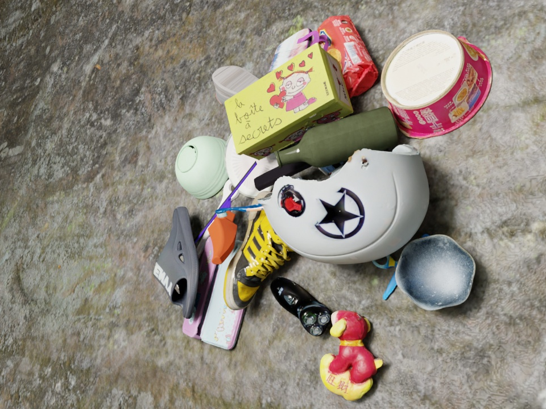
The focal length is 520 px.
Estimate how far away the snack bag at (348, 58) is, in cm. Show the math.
Opposite edges: (331, 16), (367, 90)
Actual size across the view ≈ 15.8 cm
Size in pixels = sqrt((367 - 331)^2 + (90 - 16)^2) = 82 px
Depth = focal length * actual size / size in pixels = 520 * 15.8 / 82 = 100.2 cm
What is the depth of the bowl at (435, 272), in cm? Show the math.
Opposite edges: (394, 273), (475, 273)
Actual size across the view ≈ 11.8 cm
Size in pixels = 475 - 394 = 81 px
Depth = focal length * actual size / size in pixels = 520 * 11.8 / 81 = 75.8 cm
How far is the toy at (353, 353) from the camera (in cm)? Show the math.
Opposite edges: (351, 311), (351, 400)
Actual size across the view ≈ 14.1 cm
Size in pixels = 400 - 311 = 89 px
Depth = focal length * actual size / size in pixels = 520 * 14.1 / 89 = 82.4 cm
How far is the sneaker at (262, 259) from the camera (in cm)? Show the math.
Opposite edges: (264, 210), (227, 305)
Actual size across the view ≈ 18.9 cm
Size in pixels = sqrt((264 - 227)^2 + (305 - 210)^2) = 102 px
Depth = focal length * actual size / size in pixels = 520 * 18.9 / 102 = 96.4 cm
